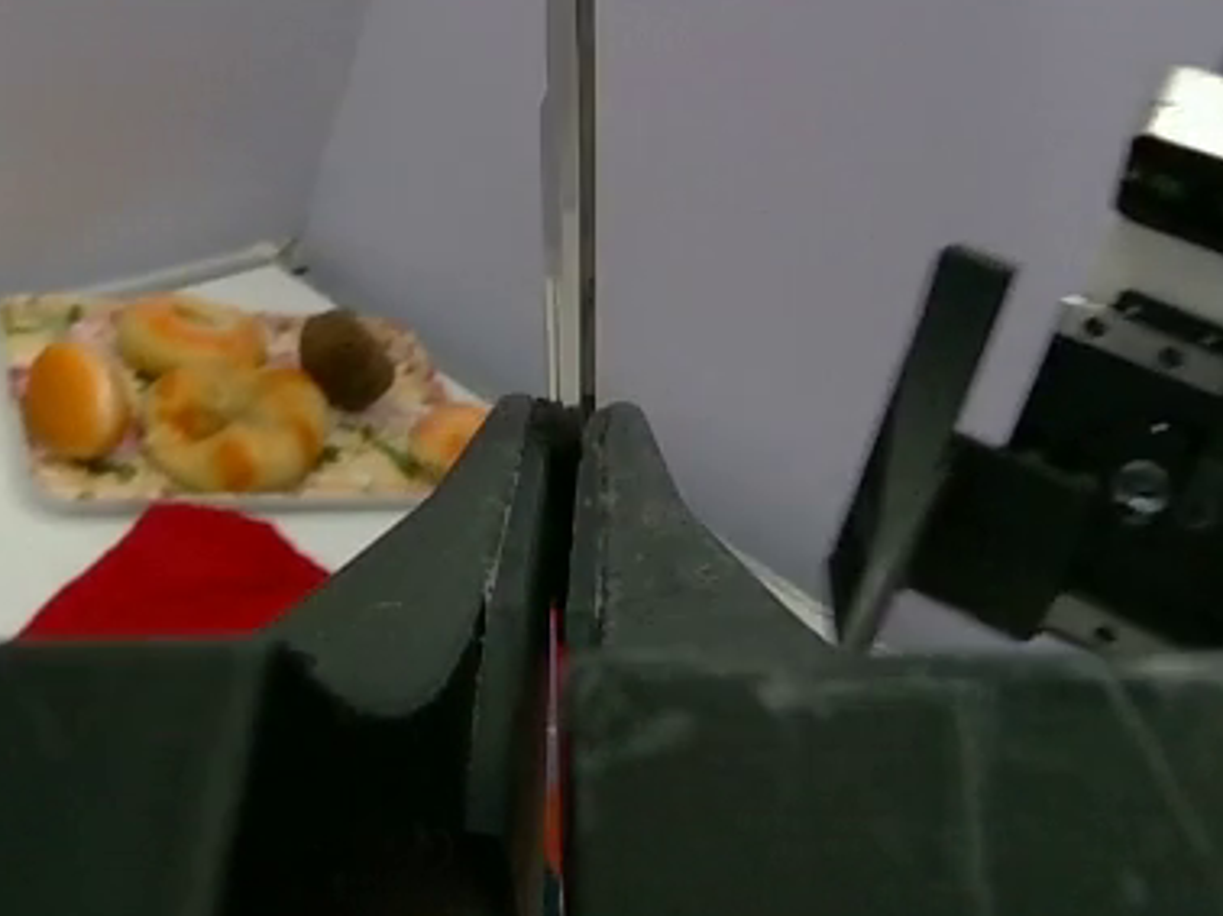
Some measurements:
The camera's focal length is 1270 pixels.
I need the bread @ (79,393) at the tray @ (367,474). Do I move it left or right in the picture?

right

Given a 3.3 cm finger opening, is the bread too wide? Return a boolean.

true

